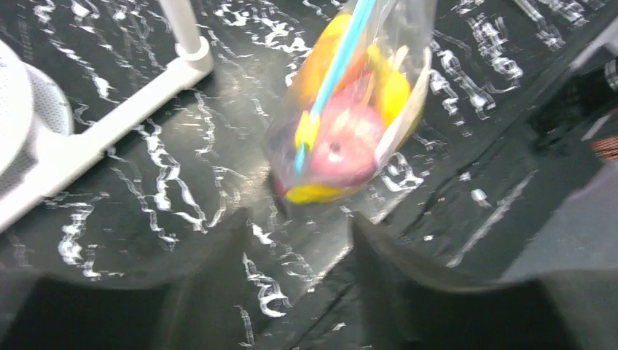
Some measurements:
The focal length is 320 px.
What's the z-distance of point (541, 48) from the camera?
18.2 inches
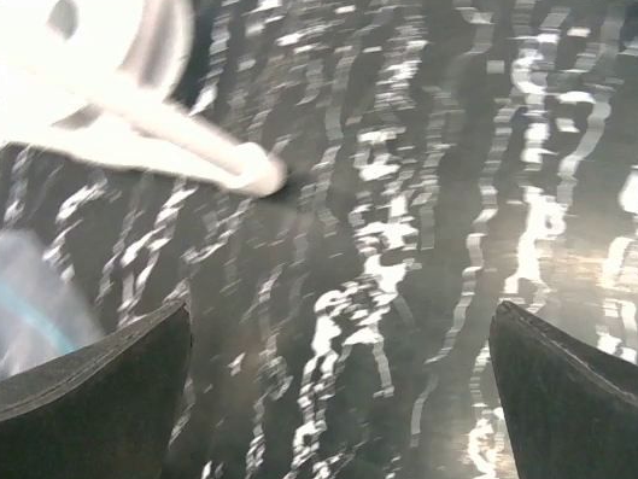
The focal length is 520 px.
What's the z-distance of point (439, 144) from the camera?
15.3 inches
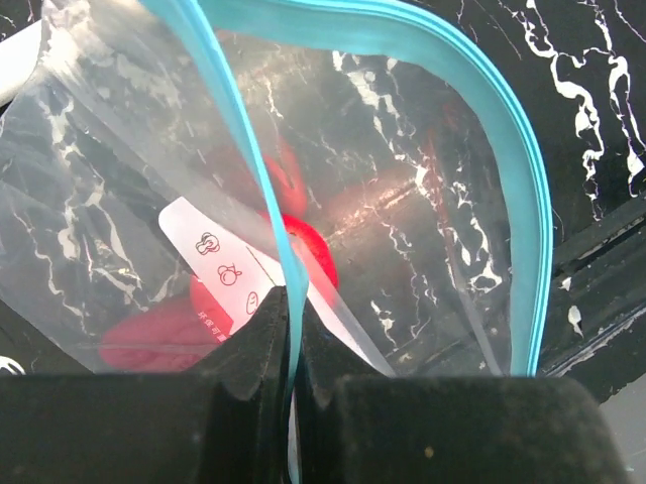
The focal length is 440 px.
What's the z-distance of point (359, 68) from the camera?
11.7 inches
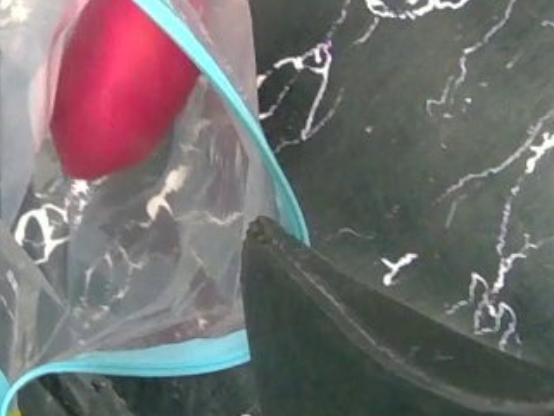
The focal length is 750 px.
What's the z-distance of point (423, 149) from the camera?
12.0 inches
